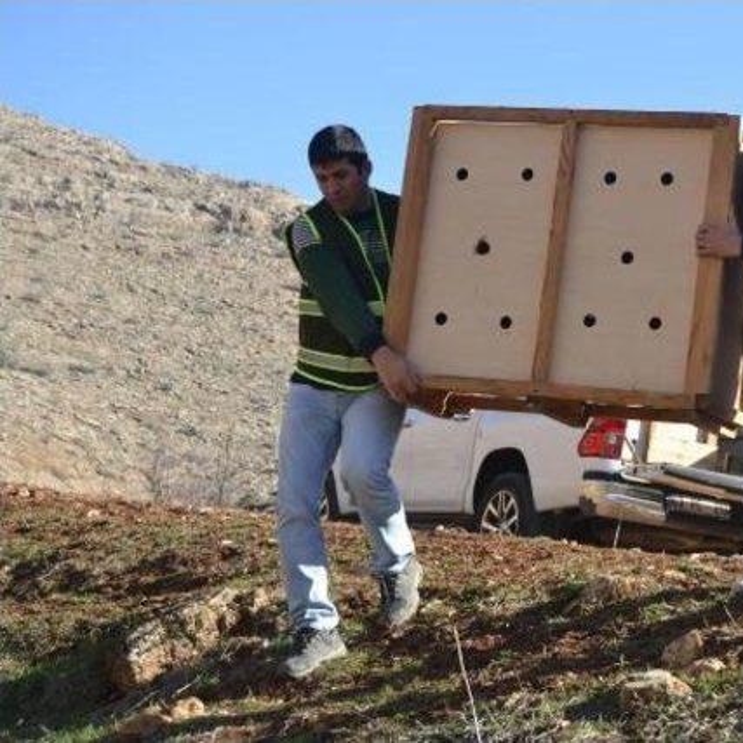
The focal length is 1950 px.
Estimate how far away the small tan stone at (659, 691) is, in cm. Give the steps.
Edges: (617, 690), (690, 686)
Real size: about 22.3 cm
Size in pixels = sqrt((690 - 617)^2 + (690 - 686)^2) = 73 px
Depth = focal length * real size / size in pixels = 1950 * 22.3 / 73 = 595.7 cm
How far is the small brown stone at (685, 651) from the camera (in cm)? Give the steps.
Edges: (660, 661), (703, 637)
Real size: about 15.9 cm
Size in pixels = sqrt((703 - 660)^2 + (661 - 637)^2) = 49 px
Depth = focal length * real size / size in pixels = 1950 * 15.9 / 49 = 632.8 cm
